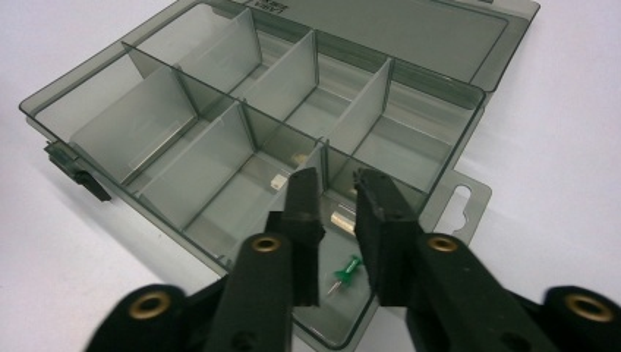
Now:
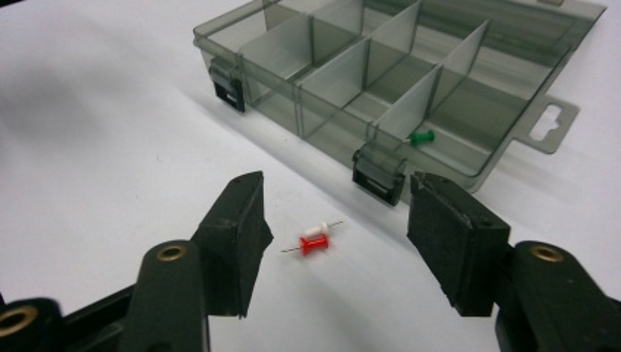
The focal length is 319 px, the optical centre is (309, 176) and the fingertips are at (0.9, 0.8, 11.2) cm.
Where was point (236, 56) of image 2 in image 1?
[69, 147]
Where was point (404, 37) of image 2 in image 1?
[298, 84]
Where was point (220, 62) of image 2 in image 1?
[54, 153]
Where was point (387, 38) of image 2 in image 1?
[268, 95]
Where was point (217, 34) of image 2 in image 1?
[55, 105]
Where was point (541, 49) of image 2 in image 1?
[455, 91]
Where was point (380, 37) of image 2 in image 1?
[257, 94]
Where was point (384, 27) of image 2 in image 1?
[267, 74]
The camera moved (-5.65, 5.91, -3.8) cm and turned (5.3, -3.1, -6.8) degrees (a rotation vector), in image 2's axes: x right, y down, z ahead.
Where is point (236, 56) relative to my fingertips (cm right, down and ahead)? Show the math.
Same point in image 1: (69, 147)
Lens distortion: small
With the camera's turn undone = (69, 147) rotated by (-5.3, 3.1, 6.8) degrees = (100, 151)
Parallax in x = 100 - 236 = -136 px
Pixels from centre = 100 - 309 = -209 px
Depth = (focal length × move right - pixels from centre × move ahead) / parallax = (319 × (-5.65) - (-209) × (-3.8)) / (-136) = (-1802.35 - 794.2) / (-136) = -2596.55 / (-136) = 19.1 cm
Right of the camera = (x - centre x) × depth / focal length = (236 - 309) × 19.1 / 319 = -4.4 cm
Down from the camera = (y - centre y) × depth / focal length = (56 - 176) × 19.1 / 319 = -7.2 cm
From the fingertips = (right, down, depth) - fingertips = (-4.4, -7.2, 19.1) - (0.9, 0.8, 11.2) = (-5.3, -8.0, 7.9) cm
Would the fingertips close on that exact spot? no
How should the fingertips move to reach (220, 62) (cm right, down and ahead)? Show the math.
Same point in image 1: (54, 153)
Lens distortion: small
With the camera's turn undone = (54, 153) rotated by (-5.3, 3.1, 6.8) degrees = (85, 155)
Parallax in x = 85 - 220 = -135 px
Pixels from centre = 85 - 309 = -224 px
Depth = (focal length × move right - pixels from centre × move ahead) / parallax = (319 × (-5.65) - (-224) × (-3.8)) / (-135) = (-1802.35 - 851.2) / (-135) = -2653.55 / (-135) = 19.7 cm
Right of the camera = (x - centre x) × depth / focal length = (220 - 309) × 19.7 / 319 = -5.5 cm
Down from the camera = (y - centre y) × depth / focal length = (62 - 176) × 19.7 / 319 = -7.0 cm
From the fingertips = (right, down, depth) - fingertips = (-5.5, -7.0, 19.7) - (0.9, 0.8, 11.2) = (-6.4, -7.8, 8.5) cm
Would the fingertips close on that exact spot? no
